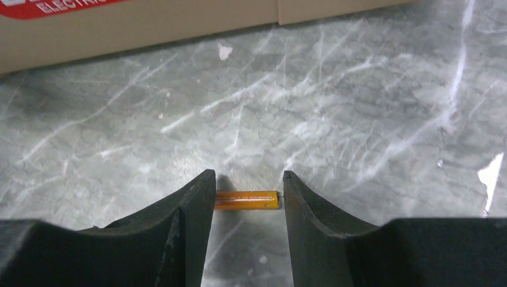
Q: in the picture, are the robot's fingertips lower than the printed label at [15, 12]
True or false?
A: True.
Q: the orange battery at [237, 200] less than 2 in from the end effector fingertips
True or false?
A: True.
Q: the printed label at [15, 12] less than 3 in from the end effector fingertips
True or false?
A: False.
